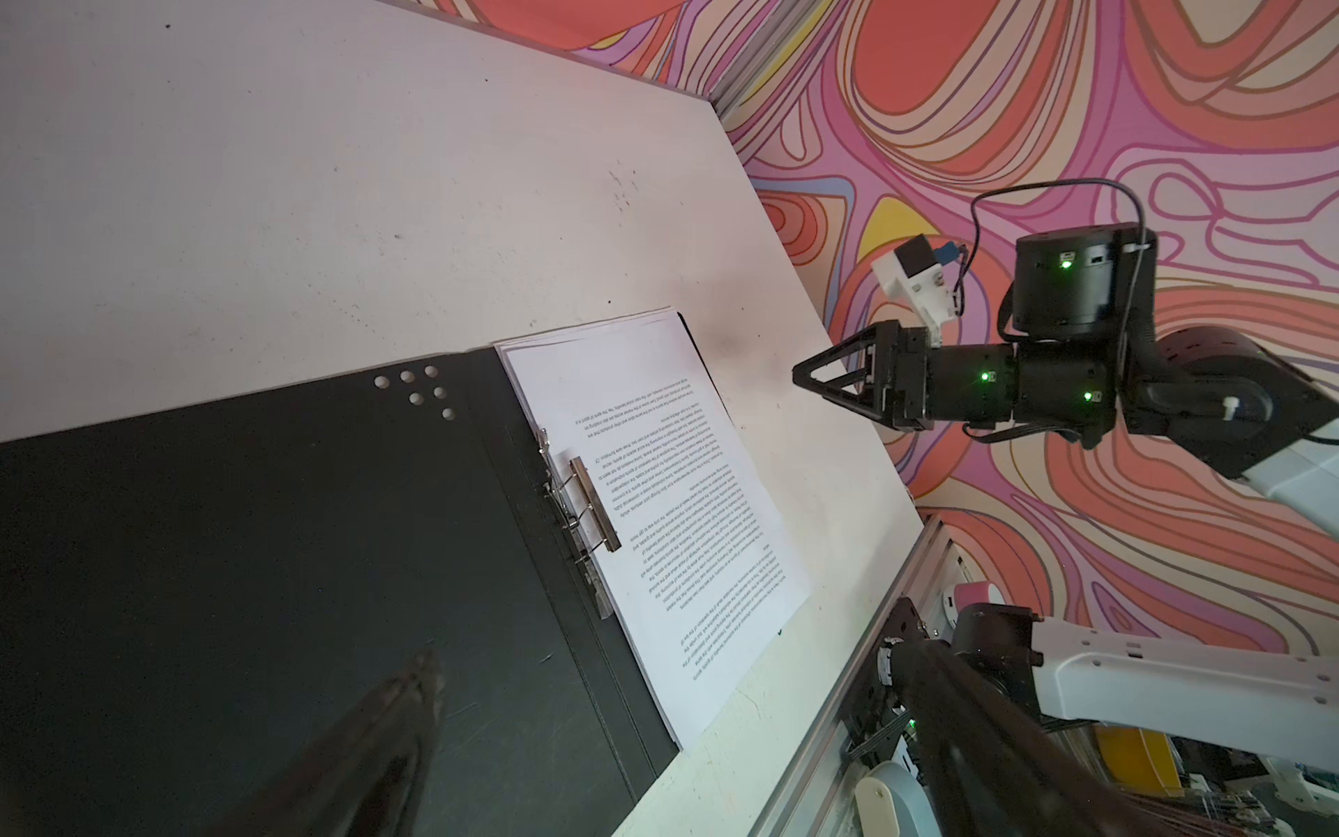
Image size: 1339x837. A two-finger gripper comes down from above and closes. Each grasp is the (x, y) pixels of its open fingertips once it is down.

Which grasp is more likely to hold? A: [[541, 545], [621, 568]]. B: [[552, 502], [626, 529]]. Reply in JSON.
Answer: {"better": "B", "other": "slips"}

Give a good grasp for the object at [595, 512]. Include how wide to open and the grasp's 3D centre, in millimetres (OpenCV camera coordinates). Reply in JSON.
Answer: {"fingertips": [[554, 458], [614, 561]], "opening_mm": 85, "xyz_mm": [-67, 70, 351]}

